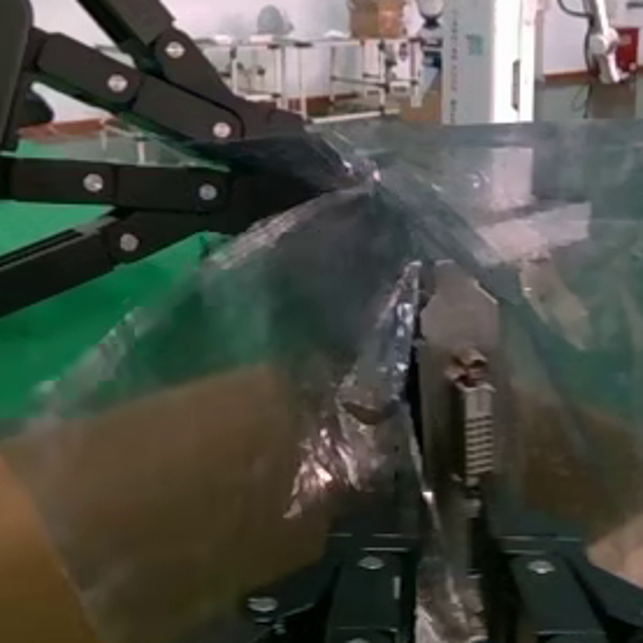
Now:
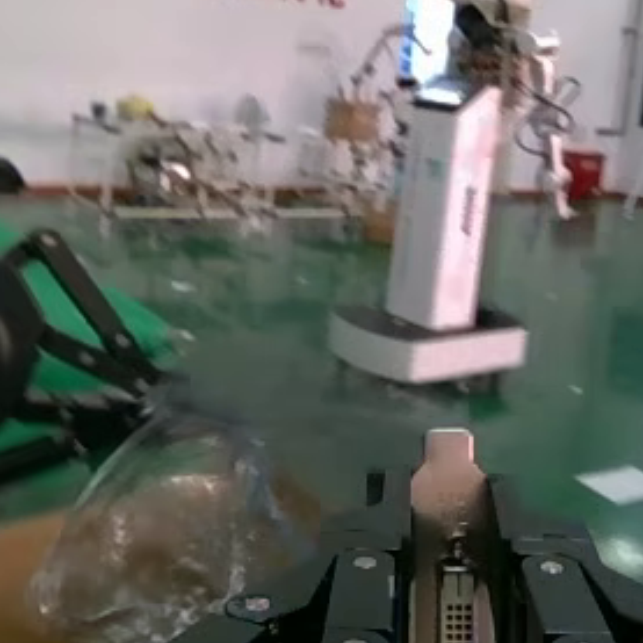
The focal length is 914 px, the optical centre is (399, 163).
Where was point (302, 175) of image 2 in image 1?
[334, 80]
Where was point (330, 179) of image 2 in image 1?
[362, 82]
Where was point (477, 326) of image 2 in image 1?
[539, 202]
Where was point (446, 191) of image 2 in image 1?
[491, 66]
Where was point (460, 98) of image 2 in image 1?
out of view
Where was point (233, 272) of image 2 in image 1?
hidden
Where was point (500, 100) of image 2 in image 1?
out of view
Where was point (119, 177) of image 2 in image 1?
hidden
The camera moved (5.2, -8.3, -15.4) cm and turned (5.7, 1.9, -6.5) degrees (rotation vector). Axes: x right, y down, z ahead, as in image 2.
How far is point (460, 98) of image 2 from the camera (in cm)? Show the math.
Same point in image 1: out of view, so can't triangulate
Estimated depth ≈ 329.1 cm
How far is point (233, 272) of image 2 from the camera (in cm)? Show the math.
Same point in image 1: hidden, so can't triangulate
Estimated depth ≈ 476.6 cm
